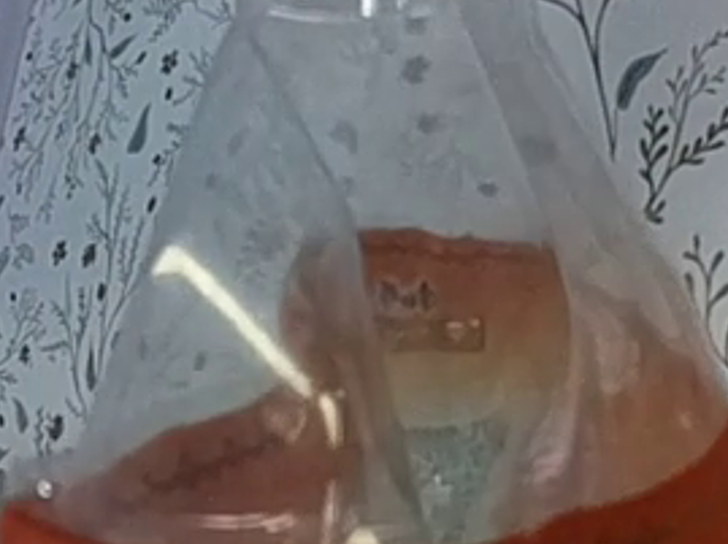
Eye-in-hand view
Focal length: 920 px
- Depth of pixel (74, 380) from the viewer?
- 52.3 cm
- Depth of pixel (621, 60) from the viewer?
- 32.6 cm
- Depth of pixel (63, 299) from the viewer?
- 55.6 cm
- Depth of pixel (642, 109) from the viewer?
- 31.4 cm
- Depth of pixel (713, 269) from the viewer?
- 28.2 cm
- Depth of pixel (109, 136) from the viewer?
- 56.9 cm
